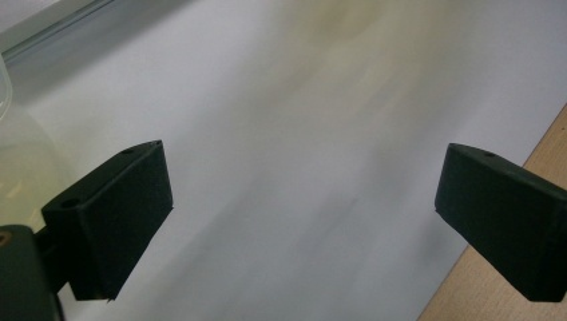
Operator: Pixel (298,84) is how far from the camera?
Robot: It's roughly 15.9 cm from the lens.
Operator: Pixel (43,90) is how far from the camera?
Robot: It's roughly 16.3 cm from the lens.
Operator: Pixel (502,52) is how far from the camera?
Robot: It's roughly 16.4 cm from the lens.
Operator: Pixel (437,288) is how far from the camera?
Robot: It's roughly 11.2 cm from the lens.
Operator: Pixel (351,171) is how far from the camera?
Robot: It's roughly 13.5 cm from the lens.
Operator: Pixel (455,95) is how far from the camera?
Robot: It's roughly 15.3 cm from the lens.
